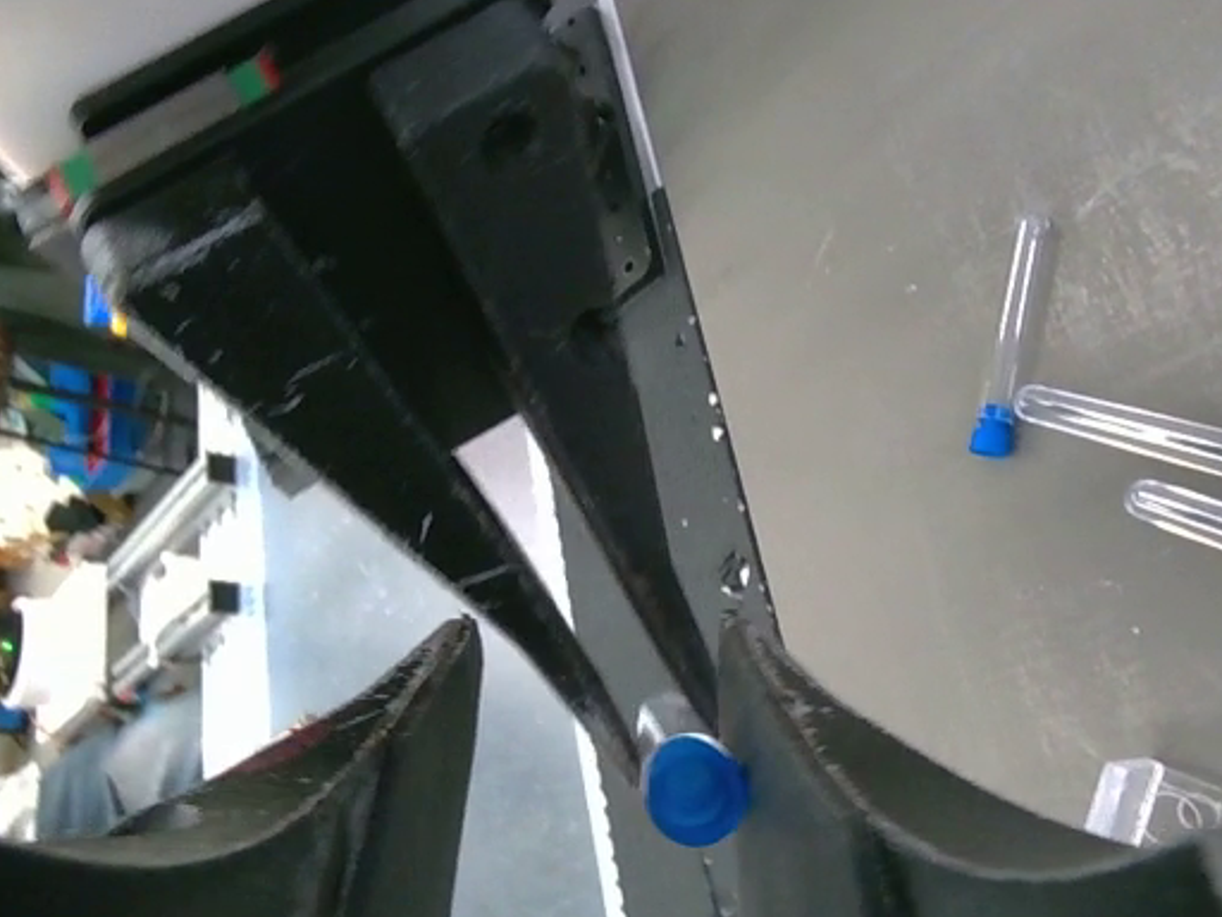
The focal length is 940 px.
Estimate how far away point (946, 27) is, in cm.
37.2
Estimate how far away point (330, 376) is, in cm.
12.1
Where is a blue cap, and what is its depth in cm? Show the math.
Location: (695, 779)
Edges: (654, 751), (733, 830)
Apparent span = √((733 − 654)² + (830 − 751)²) = 112 px
Actual span ≈ 1.4 cm
Depth = focal length × actual span ÷ apparent span = 940 × 1.4 ÷ 112 = 11.8 cm
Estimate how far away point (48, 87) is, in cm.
10.5
